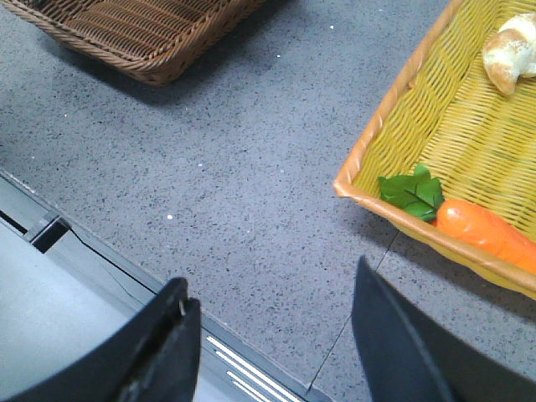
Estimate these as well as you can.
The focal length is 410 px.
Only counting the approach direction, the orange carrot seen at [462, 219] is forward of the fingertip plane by 185 mm.
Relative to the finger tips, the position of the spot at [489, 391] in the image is lower.
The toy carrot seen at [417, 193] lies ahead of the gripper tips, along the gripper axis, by 201 mm.
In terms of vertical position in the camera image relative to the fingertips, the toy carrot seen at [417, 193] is further up.
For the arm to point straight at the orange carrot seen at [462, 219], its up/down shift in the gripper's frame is 57 mm down.
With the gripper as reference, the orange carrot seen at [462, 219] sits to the right.
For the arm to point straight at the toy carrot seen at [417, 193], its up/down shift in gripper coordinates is 42 mm down.
